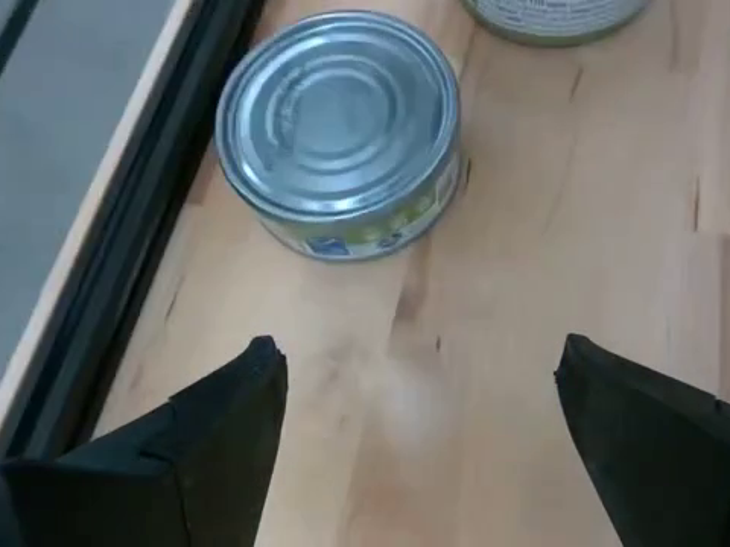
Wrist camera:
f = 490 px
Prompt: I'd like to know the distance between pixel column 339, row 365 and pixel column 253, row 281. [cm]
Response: approx. 4.7 cm

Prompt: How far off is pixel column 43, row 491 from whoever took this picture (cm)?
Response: approx. 3.9 cm

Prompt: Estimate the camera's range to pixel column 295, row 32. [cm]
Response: approx. 17.7 cm

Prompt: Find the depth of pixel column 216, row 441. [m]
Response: approx. 0.070 m

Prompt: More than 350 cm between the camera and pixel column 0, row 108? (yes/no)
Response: no

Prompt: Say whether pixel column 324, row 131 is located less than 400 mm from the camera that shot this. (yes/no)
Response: yes

